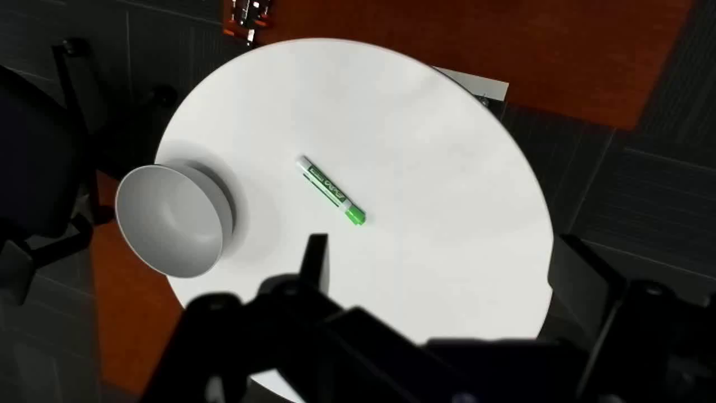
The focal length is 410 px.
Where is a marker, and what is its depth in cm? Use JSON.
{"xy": [331, 190], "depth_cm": 54.5}
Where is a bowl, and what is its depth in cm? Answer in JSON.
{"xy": [174, 221], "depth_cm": 65.2}
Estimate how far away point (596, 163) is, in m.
1.20
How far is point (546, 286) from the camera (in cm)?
53.0
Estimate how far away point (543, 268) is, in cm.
52.2
